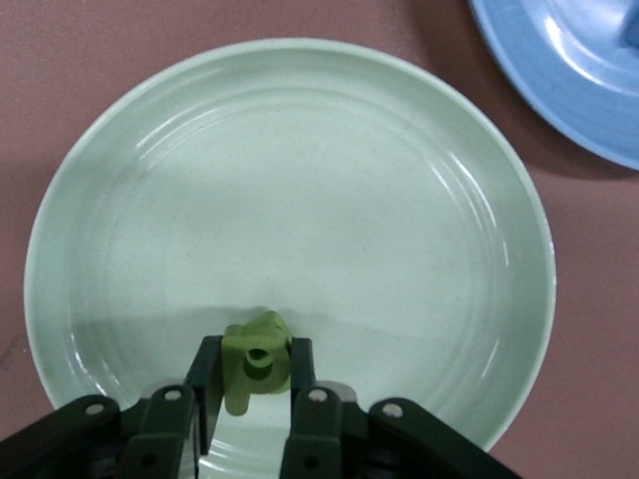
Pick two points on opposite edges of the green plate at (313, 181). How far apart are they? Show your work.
True span: about 18.5 cm
Edges: (41, 208), (553, 259)
Apparent span = sqrt((553 - 41)^2 + (259 - 208)^2) = 515 px
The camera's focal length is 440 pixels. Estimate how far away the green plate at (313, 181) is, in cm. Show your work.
Depth = focal length * true span / apparent span = 440 * 18.5 / 515 = 15.8 cm
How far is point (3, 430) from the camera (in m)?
0.20
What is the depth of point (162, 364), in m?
0.19
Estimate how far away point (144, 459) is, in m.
0.09
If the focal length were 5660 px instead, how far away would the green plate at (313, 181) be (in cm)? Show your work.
Depth = focal length * true span / apparent span = 5660 * 18.5 / 515 = 203.3 cm
